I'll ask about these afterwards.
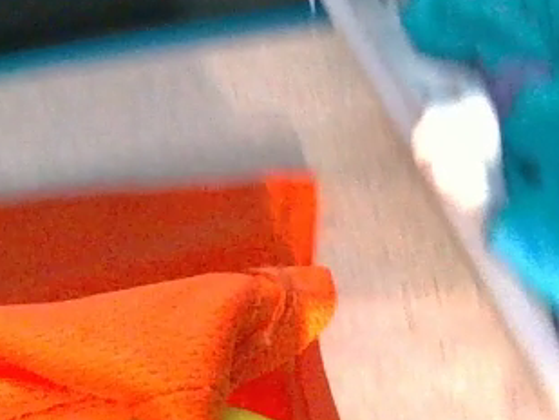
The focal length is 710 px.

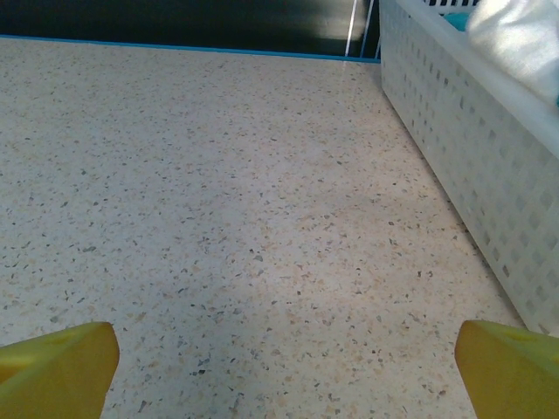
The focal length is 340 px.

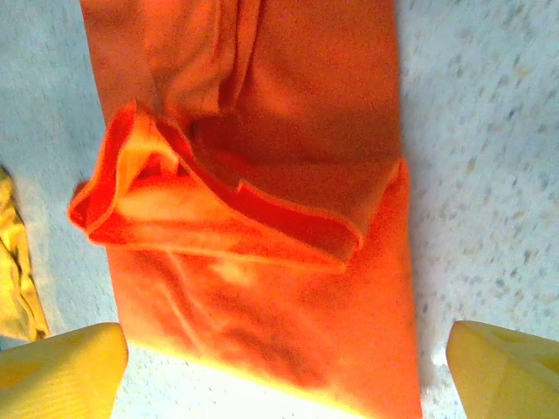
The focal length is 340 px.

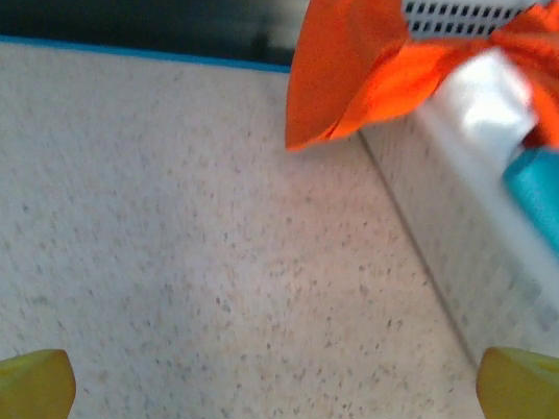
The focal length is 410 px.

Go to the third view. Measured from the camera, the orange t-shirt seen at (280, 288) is 19.0cm away.
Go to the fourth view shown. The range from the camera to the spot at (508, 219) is 15.1cm.
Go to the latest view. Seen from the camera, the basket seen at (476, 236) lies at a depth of 17.9cm.
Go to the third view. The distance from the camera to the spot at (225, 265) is 20.6cm.
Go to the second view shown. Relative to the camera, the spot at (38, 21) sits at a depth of 42.0cm.
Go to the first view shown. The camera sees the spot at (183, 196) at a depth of 47.5cm.
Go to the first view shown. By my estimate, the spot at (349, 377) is 39.6cm from the camera.
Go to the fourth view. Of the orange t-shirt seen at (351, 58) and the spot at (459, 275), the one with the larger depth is the orange t-shirt seen at (351, 58).
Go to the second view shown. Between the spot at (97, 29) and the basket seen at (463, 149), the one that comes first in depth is the basket seen at (463, 149).
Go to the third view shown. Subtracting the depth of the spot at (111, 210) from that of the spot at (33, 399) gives -14.3cm.
